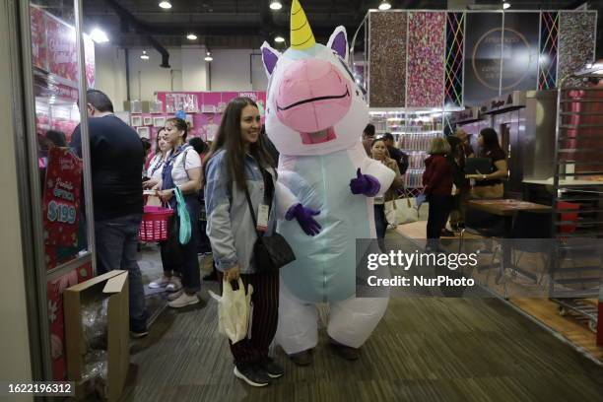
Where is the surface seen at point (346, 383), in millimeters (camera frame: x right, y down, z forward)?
(243, 992, 2314)

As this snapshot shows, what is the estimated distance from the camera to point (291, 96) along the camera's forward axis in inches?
88.6

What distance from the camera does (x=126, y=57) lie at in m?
13.7

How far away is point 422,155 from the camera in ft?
26.5

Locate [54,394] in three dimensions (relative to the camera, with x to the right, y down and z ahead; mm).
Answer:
(-1135, 891, 1961)

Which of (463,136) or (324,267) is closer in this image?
(324,267)

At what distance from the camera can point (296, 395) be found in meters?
2.20

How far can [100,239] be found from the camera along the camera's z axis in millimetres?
2594

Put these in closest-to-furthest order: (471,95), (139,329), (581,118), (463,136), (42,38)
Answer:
(42,38), (139,329), (581,118), (463,136), (471,95)

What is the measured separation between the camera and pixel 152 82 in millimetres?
13766

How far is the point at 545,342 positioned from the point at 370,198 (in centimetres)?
153

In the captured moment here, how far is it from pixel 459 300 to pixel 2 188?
332 centimetres

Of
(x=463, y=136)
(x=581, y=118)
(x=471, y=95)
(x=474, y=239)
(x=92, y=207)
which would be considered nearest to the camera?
(x=92, y=207)

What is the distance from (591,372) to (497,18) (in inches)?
282

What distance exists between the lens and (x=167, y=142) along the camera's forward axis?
11.8 ft

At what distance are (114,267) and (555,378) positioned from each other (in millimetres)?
2608

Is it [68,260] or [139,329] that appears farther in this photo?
[139,329]

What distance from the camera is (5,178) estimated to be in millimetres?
1748

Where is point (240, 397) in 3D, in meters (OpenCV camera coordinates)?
(-0.31, 1.01, 2.18)

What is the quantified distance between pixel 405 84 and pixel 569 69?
3152mm

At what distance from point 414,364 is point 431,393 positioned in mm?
320

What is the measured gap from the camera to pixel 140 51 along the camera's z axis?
542 inches

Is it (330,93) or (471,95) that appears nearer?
(330,93)
